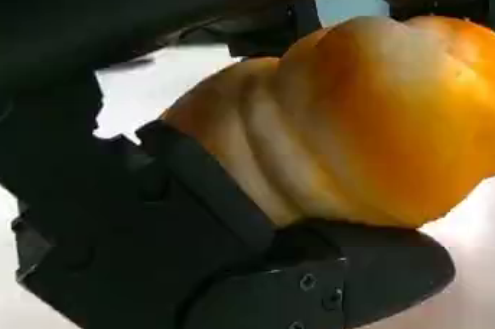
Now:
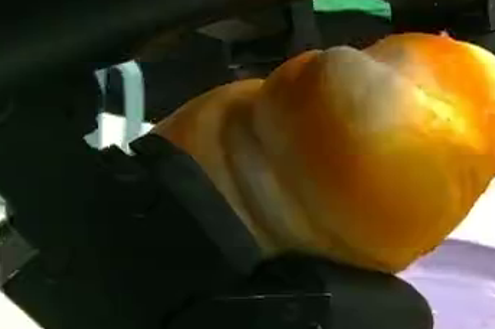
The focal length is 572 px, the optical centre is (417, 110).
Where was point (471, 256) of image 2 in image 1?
out of view
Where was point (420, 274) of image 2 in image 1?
out of view
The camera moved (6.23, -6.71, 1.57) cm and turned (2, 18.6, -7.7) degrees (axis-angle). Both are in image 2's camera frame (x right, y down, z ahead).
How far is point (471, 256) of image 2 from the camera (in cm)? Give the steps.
Same point in image 1: out of view, so can't triangulate
Depth: about 30.8 cm
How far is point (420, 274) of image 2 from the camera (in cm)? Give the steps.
Same point in image 1: out of view, so can't triangulate
Depth: about 29.9 cm
